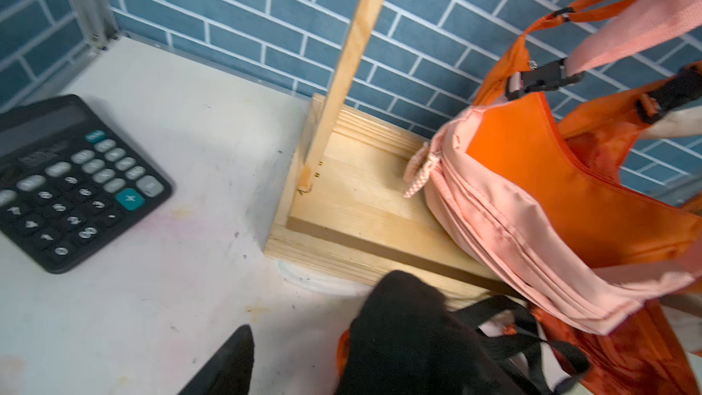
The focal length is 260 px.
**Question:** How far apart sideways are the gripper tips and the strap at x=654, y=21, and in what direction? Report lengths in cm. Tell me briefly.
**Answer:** Close to 24.2 centimeters right.

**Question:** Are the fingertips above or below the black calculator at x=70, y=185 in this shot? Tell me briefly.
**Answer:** The fingertips appear below the black calculator at x=70, y=185 in the shot.

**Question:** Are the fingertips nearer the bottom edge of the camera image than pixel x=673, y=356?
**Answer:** No.

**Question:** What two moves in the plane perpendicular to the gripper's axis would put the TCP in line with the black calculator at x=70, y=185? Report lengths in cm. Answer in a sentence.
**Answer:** Go 27.1 centimeters left and 3.2 centimeters down.

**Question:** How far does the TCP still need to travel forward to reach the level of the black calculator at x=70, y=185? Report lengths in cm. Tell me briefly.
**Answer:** Roughly 16.2 centimeters.

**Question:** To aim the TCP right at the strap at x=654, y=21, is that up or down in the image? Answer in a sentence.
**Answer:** Head up to aim at the strap at x=654, y=21.

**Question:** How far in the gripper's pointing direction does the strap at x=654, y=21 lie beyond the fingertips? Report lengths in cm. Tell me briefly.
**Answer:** Estimated 17.5 centimeters.

